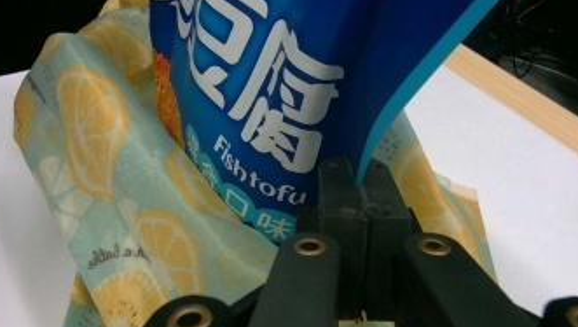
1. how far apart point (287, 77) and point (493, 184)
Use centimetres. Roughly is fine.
24 cm.
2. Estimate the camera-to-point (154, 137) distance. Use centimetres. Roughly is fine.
14 cm.
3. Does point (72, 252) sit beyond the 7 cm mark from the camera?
Yes.
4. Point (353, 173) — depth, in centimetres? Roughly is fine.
9 cm.
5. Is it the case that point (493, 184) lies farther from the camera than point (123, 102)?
Yes.
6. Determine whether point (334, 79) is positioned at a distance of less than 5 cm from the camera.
No.
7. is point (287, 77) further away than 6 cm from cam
Yes.
